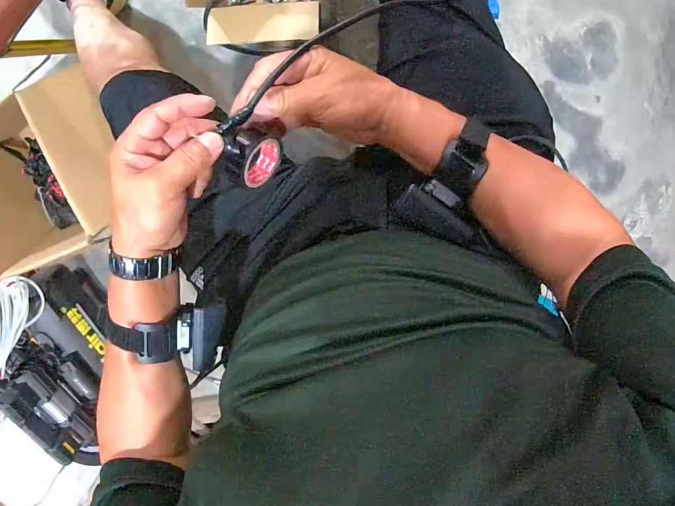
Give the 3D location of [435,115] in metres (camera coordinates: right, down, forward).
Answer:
(0.081, -0.106, 0.296)

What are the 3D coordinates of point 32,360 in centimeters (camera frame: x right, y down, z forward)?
(-78.0, 30.6, 78.9)

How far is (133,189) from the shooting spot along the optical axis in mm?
252

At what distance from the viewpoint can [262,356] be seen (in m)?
0.283

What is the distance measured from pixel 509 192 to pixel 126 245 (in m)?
0.296

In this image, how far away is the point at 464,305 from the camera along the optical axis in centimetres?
27.5

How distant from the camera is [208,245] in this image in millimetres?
451

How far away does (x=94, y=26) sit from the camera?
485 millimetres

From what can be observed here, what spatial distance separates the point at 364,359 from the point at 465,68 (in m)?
0.291

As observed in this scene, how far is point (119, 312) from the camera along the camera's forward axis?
0.938 ft

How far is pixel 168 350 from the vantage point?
1.016 ft

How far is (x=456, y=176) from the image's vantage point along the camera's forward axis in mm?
304

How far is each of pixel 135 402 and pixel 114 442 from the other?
0.052 m

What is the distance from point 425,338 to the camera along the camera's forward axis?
0.252 meters

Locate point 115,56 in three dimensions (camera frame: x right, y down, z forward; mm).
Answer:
(-326, -300, 480)

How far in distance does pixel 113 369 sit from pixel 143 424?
56mm

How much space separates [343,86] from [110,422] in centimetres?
34.9
